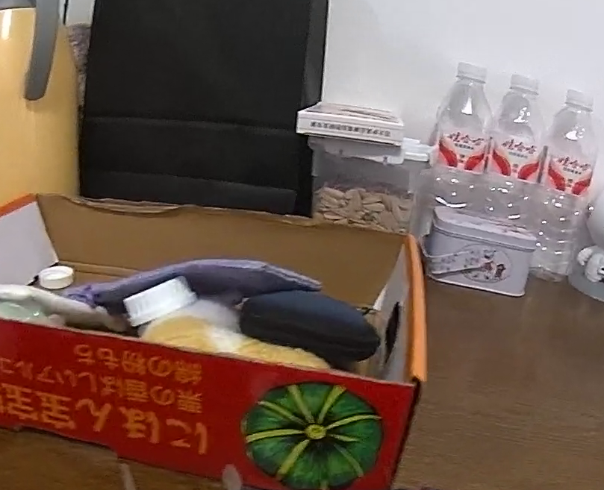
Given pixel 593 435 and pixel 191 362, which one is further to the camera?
pixel 593 435

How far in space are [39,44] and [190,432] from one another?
1.214ft

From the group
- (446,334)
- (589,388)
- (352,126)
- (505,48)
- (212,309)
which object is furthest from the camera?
(505,48)

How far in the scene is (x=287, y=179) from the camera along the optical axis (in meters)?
0.563

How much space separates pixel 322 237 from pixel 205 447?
228 mm

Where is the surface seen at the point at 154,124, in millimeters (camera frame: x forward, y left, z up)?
(579, 156, 135)

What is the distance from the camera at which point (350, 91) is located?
642 millimetres

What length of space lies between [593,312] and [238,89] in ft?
1.411

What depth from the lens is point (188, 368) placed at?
21.7cm

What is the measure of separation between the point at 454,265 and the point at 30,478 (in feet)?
1.396

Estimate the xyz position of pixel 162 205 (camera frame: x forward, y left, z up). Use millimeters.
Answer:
(441, 112, 35)

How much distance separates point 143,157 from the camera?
1.933 ft

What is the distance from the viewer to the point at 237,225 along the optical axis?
435 mm

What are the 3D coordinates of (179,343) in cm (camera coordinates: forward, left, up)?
(24.4, 5.5, -4.4)

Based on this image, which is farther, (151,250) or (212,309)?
(151,250)

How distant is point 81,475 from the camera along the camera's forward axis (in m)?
0.228

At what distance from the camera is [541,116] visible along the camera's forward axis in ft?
1.933

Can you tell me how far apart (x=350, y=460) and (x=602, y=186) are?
54.5cm

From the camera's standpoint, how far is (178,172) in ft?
1.921

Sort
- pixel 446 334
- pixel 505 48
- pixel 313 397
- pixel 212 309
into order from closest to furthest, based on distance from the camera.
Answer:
pixel 313 397 → pixel 212 309 → pixel 446 334 → pixel 505 48

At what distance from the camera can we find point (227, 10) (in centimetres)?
53.4

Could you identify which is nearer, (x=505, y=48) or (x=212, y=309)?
(x=212, y=309)

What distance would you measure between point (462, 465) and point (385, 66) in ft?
1.587
